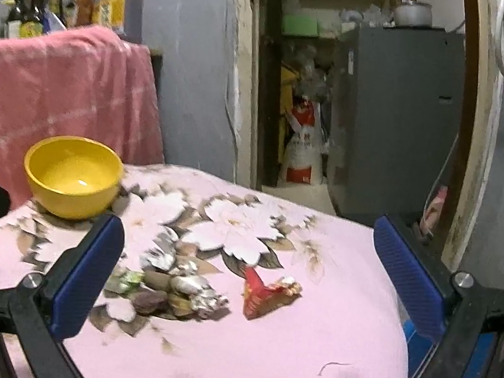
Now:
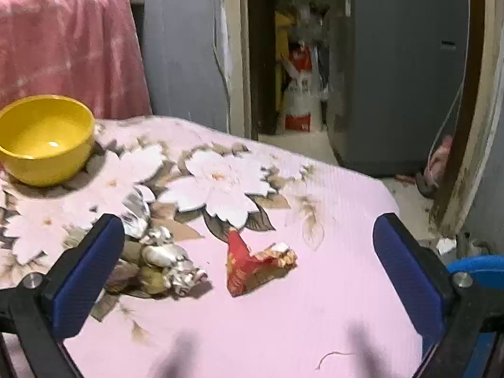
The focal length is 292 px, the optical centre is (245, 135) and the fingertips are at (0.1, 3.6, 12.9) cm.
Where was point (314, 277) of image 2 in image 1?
[316, 305]
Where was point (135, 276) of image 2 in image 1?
[165, 300]
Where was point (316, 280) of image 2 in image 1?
[317, 307]
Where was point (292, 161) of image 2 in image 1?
[298, 211]
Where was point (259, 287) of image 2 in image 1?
[270, 312]
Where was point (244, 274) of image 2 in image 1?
[259, 299]
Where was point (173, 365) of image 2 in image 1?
[196, 372]
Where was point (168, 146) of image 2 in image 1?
[188, 194]
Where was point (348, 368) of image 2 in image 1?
[345, 376]
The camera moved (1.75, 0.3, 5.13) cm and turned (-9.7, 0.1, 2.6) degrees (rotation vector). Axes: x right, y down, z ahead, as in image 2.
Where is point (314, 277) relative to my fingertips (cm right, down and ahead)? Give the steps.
In image 1: (316, 305)
Lens distortion: too large to triangulate
Depth by eye ≈ 19.8 cm
Right of the camera ≈ 5.2 cm
Down from the camera ≈ 10.8 cm
Offset = (right, down, depth) - fingertips = (5.2, 10.8, 19.8) - (0.1, 3.6, 12.9) = (5.1, 7.2, 6.9) cm
Between the fingers? no
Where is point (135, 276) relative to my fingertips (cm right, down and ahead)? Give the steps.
In image 1: (165, 300)
Lens distortion: too large to triangulate
Depth by eye ≈ 19.1 cm
Right of the camera ≈ -8.3 cm
Down from the camera ≈ 10.6 cm
Offset = (right, down, depth) - fingertips = (-8.3, 10.6, 19.1) - (0.1, 3.6, 12.9) = (-8.4, 7.0, 6.2) cm
Between the fingers? no
